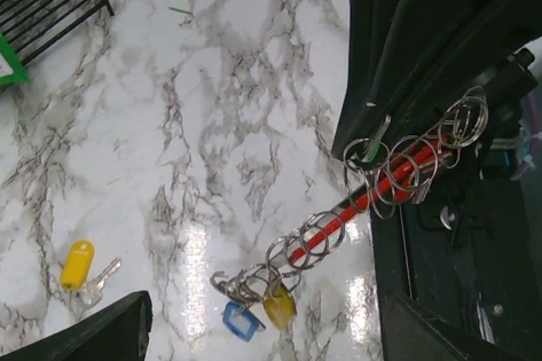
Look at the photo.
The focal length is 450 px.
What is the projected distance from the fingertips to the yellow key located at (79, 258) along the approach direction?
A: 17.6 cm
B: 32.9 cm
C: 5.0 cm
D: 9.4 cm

A

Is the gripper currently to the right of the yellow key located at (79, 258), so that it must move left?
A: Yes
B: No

A

